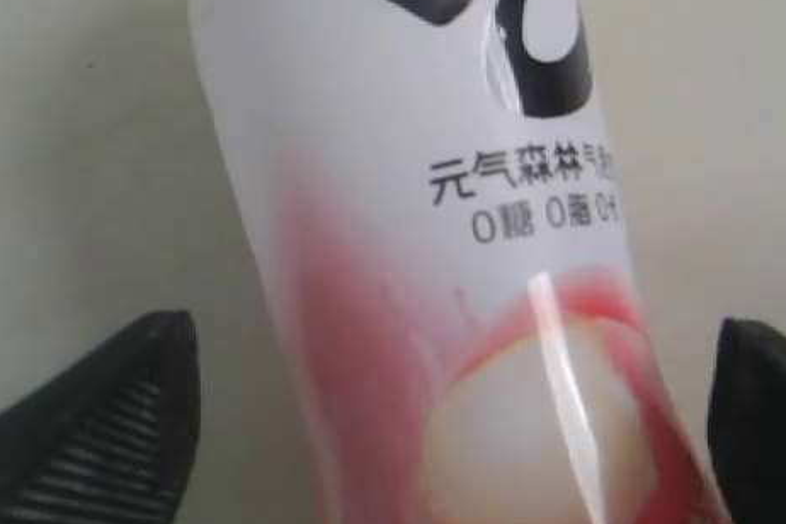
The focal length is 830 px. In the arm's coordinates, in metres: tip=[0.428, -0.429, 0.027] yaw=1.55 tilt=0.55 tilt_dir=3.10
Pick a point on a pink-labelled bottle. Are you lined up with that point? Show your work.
Pink-labelled bottle: at (388, 29)
Where the gripper would land: (468, 375)
Error right in the image ≈ -0.011 m
Error up in the image ≈ 0.047 m
Image right, in the arm's axes = (cos(yaw), sin(yaw)) = (cos(1.55), sin(1.55)) = (0.021, 1.000)
Image up, in the arm's axes = (-sin(yaw), cos(yaw)) = (-1.000, 0.021)
Move = error right × image right + error up × image up = -0.011 × (0.021, 1.000) + 0.047 × (-1.000, 0.021) = (-0.047, -0.010) m
Goal = tip + move = (0.428, -0.429) + (-0.047, -0.010) = (0.381, -0.439) m
Distance to move = √((-0.047)² + (-0.010)²) = 0.048 m
Lined up (within 0.02 m)? 0.048 ≥ 0.02, so no
